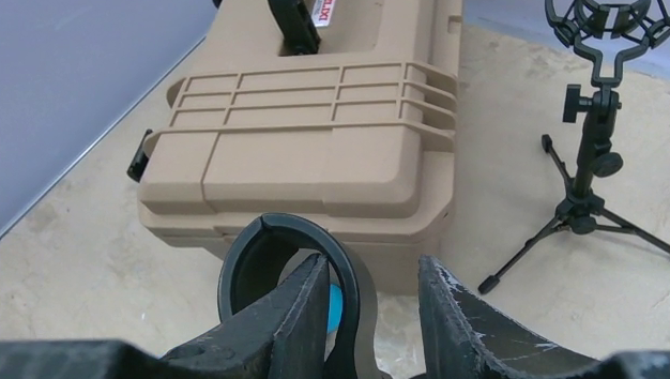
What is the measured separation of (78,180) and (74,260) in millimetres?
137

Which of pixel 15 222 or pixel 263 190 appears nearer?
pixel 263 190

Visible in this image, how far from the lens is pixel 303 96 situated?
346mm

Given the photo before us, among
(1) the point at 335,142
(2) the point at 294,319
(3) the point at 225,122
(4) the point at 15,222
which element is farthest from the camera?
(4) the point at 15,222

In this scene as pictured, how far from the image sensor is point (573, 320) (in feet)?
1.333

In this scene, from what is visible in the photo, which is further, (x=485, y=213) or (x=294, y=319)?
(x=485, y=213)

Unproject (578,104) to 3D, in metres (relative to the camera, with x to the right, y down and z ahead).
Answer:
(0.167, -0.059, 0.306)

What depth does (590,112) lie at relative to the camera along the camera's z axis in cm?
30.6

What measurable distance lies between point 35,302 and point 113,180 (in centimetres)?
18.3

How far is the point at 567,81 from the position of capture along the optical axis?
1.800ft

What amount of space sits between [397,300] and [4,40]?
2.005 feet

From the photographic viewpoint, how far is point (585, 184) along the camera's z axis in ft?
1.226

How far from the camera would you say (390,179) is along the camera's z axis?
0.288 m

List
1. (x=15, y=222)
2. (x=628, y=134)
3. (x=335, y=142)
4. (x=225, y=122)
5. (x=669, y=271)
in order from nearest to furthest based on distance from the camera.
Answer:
(x=335, y=142), (x=225, y=122), (x=669, y=271), (x=628, y=134), (x=15, y=222)

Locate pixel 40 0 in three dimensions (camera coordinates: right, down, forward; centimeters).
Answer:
(-39.1, -25.1, 66.4)

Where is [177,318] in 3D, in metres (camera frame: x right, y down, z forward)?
(-0.176, 0.146, 0.534)

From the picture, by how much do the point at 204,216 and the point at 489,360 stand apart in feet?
1.002

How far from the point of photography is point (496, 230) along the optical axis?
475 millimetres

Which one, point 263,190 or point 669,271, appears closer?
point 263,190

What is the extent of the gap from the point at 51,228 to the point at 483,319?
0.716 metres

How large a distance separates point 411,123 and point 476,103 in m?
0.303

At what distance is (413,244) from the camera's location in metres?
0.309

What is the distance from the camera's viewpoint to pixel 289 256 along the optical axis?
0.155m
